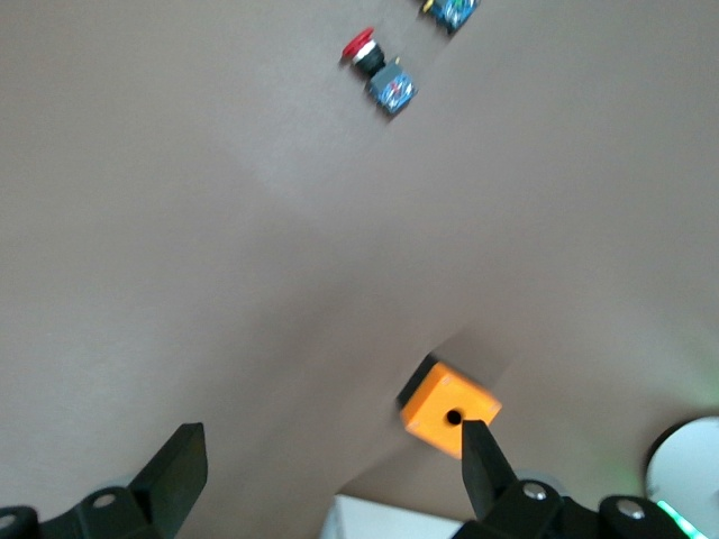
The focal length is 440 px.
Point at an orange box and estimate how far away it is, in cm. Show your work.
Location: (438, 398)
Opposite edges: (424, 441), (465, 377)
Apparent span = √((465 − 424)² + (441 − 377)²) = 76 px
True span ≈ 8.1 cm
Distance from the camera = focal length × true span ÷ apparent span = 440 × 8.1 ÷ 76 = 46.9 cm
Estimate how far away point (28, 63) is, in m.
0.404
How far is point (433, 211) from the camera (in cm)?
48.1
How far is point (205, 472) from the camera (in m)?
0.150
